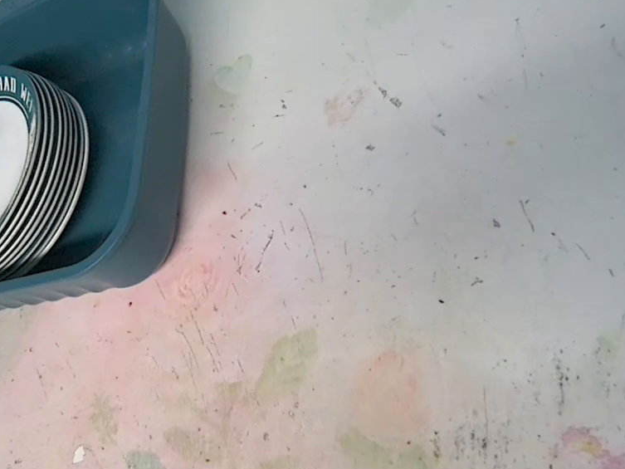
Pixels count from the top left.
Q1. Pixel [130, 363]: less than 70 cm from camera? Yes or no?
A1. Yes.

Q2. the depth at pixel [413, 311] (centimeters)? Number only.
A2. 32.7

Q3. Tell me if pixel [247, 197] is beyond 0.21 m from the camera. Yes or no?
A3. Yes.

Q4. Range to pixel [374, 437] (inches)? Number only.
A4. 12.2

